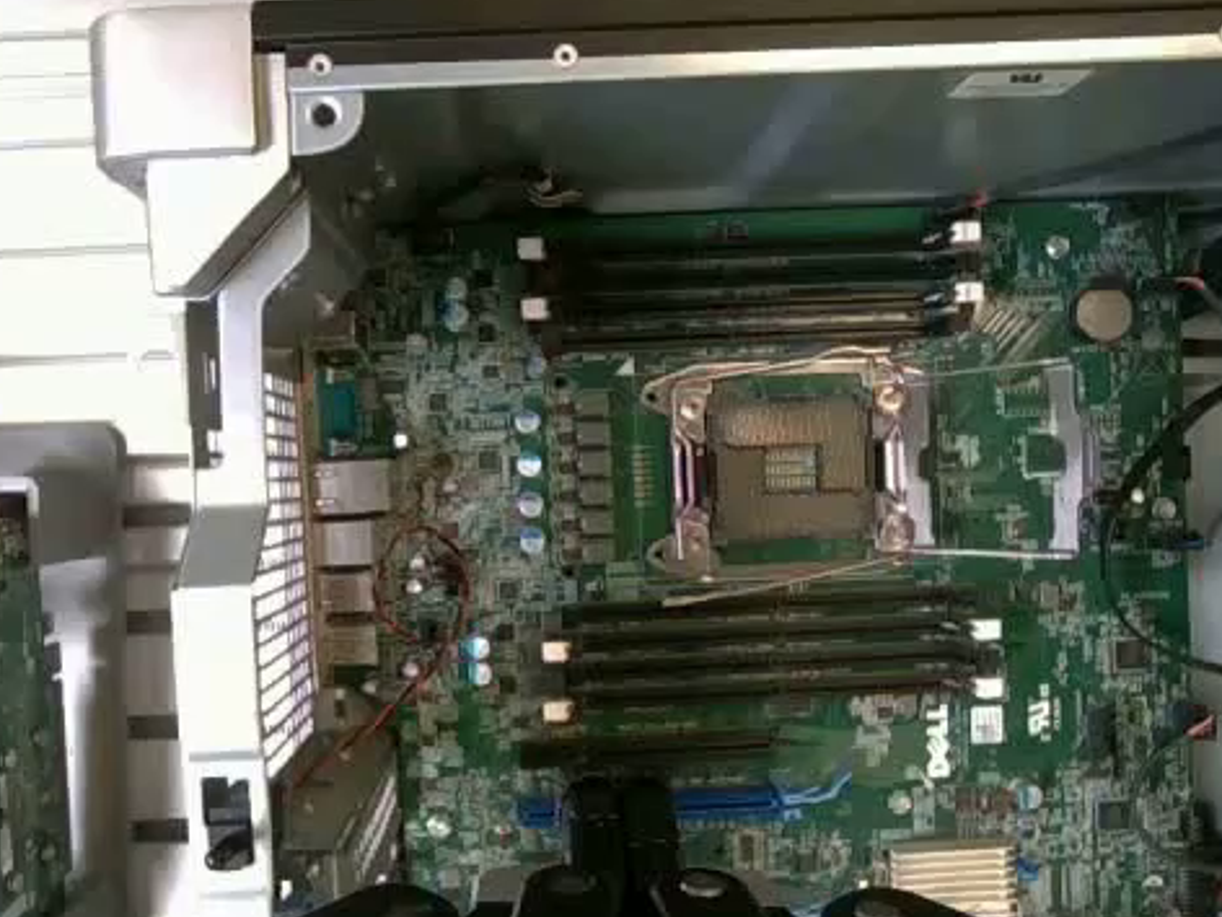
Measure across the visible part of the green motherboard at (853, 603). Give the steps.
Actual span: about 29.9 cm
Opposite edges: (339, 618), (1185, 594)
Apparent span = sqrt((1185 - 339)^2 + (618 - 594)^2) = 846 px
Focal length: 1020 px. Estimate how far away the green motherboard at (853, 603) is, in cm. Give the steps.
Depth = focal length * actual span / apparent span = 1020 * 29.9 / 846 = 36.0 cm
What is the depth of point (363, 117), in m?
0.21
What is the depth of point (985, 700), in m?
0.36
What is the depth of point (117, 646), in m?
0.38
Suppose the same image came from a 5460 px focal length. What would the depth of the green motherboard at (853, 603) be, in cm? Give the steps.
Depth = focal length * actual span / apparent span = 5460 * 29.9 / 846 = 193.0 cm
